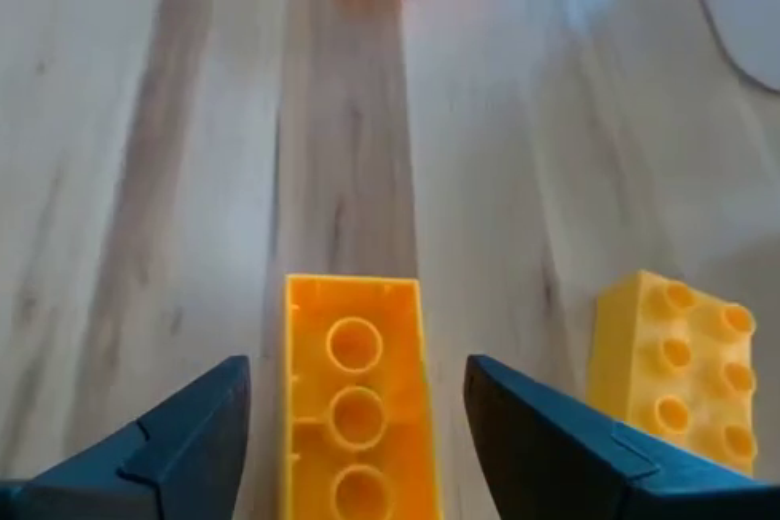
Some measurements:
the yellow block at (672,367) forward distance from tips along the gripper's axis (inches):
0.5
the yellow block at (672,367) left-right relation to gripper:
right
side shift to align with the orange block at (351,383) (inches):
left 0.1
